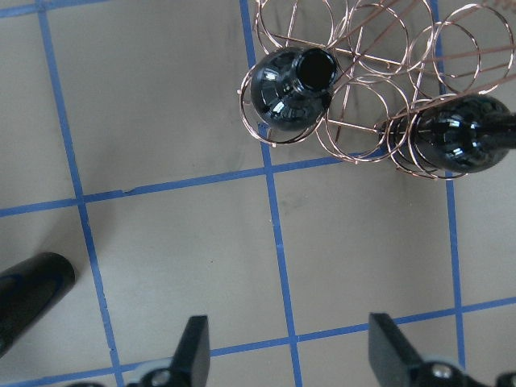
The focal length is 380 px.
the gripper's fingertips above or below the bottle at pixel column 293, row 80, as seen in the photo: below
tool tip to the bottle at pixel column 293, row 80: 149 mm
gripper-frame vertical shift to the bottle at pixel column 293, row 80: up by 120 mm
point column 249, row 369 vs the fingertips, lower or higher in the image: lower
